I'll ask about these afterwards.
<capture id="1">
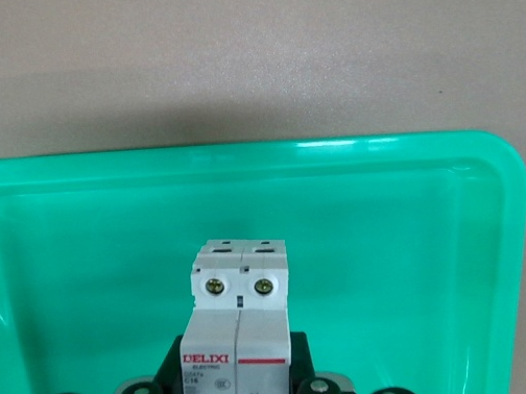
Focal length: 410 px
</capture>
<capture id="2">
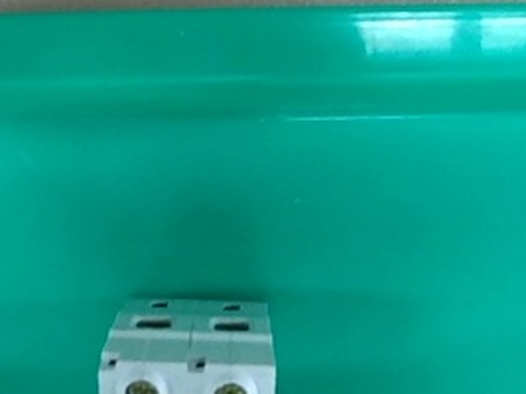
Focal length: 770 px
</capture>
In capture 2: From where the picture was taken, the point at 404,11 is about 14.8 centimetres away.
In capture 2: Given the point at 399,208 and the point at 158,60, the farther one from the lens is the point at 399,208.
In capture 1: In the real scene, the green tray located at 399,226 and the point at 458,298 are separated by 6.1 centimetres, point to point.
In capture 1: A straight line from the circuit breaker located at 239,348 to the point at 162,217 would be 12.9 centimetres long.
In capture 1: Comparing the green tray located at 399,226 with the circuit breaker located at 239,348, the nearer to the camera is the circuit breaker.
